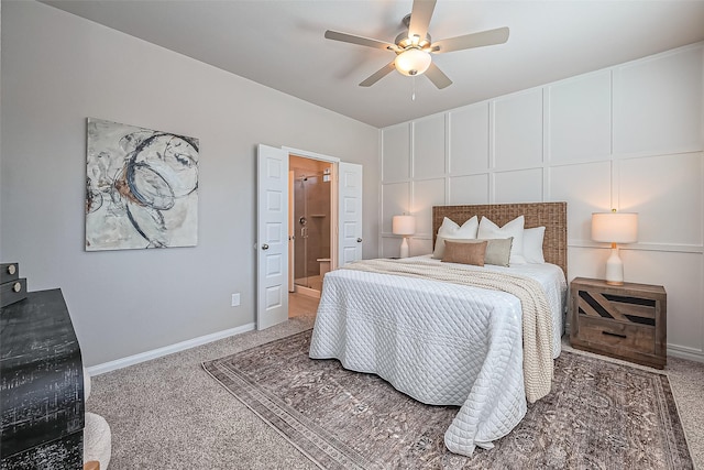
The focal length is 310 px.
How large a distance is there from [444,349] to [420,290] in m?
0.38

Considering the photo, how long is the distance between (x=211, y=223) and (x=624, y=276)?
3979mm

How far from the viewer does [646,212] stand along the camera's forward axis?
2807 millimetres

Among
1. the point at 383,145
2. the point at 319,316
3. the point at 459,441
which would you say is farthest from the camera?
the point at 383,145

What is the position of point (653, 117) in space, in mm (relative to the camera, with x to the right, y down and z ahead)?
(2698, -1052, 2746)

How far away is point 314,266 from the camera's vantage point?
564 cm

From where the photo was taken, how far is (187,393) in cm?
210

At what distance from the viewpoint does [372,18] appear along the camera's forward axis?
2.21 meters

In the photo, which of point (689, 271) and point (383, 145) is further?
point (383, 145)

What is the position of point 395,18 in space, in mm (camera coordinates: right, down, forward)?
(313, -1559, 2211)

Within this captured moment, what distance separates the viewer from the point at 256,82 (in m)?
3.29

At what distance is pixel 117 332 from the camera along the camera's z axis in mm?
2461

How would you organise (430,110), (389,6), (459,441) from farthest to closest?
(430,110), (389,6), (459,441)

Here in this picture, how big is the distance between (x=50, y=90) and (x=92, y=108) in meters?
0.24

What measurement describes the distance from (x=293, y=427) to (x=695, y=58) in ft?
13.7

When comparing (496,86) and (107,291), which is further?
(496,86)

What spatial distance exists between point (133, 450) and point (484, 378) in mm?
1837

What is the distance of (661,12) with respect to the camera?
7.09 feet

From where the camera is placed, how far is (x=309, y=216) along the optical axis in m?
5.78

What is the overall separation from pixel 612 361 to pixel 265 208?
11.4 ft

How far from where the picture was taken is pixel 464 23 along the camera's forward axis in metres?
2.26

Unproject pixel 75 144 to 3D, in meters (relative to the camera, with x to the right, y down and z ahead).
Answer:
(-2.03, -0.66, 2.25)
